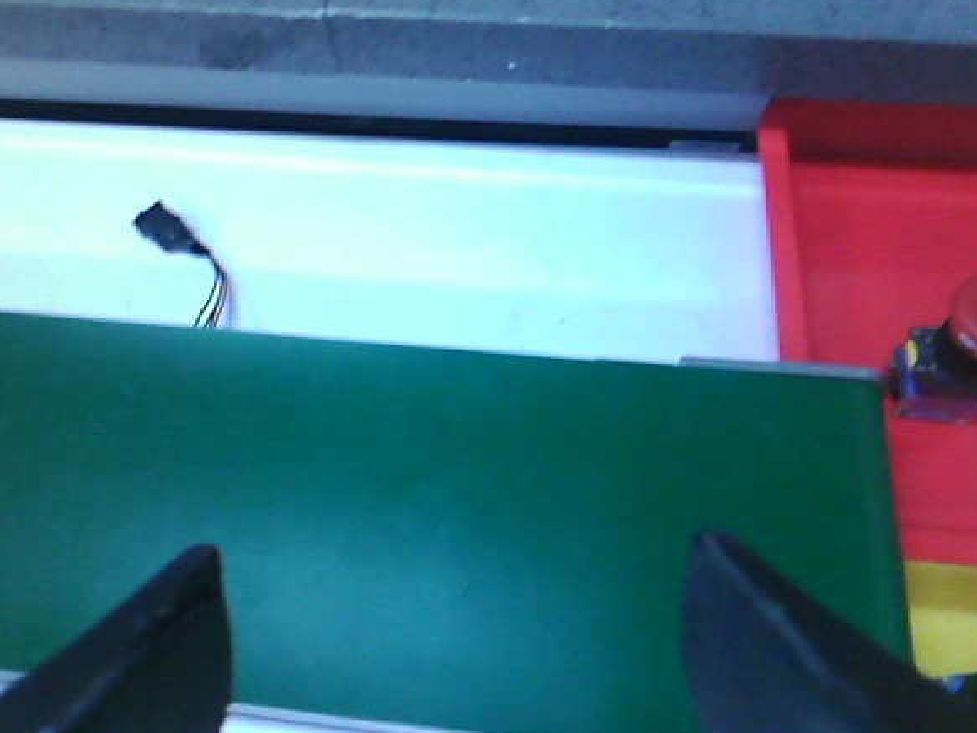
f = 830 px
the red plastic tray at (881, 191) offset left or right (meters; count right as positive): +0.220
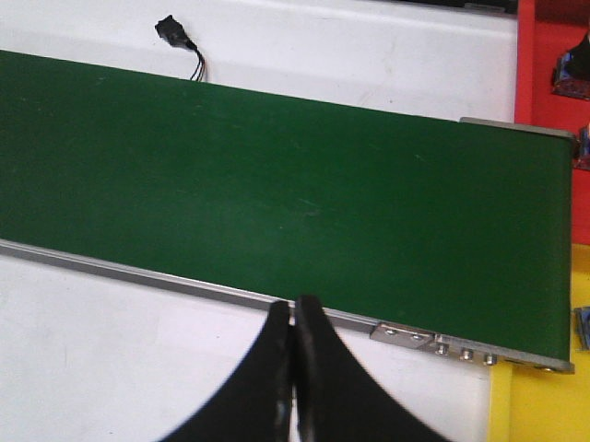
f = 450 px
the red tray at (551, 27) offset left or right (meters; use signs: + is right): +0.239
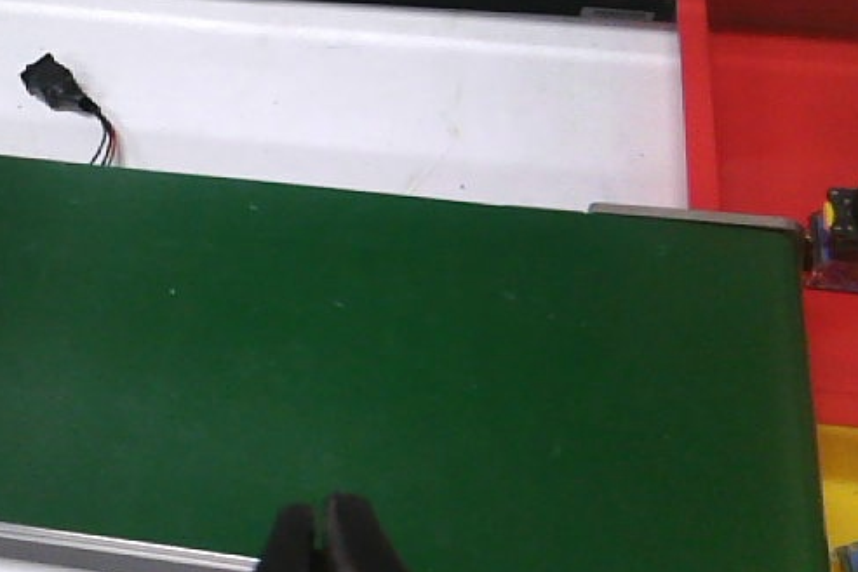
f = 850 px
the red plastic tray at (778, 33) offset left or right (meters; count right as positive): +0.233
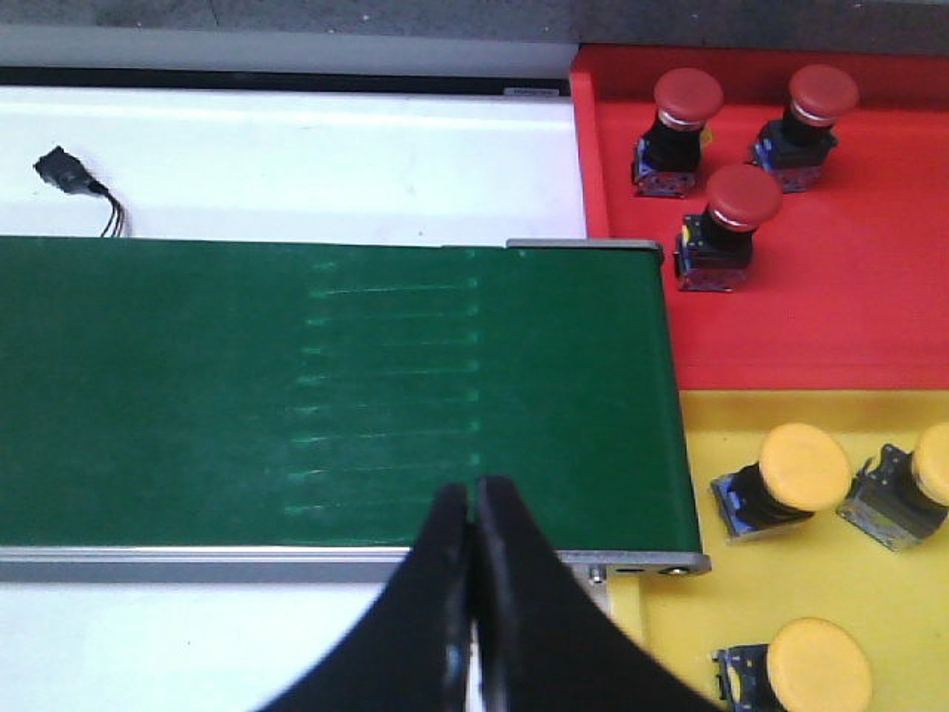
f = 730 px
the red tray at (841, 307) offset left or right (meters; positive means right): +0.212
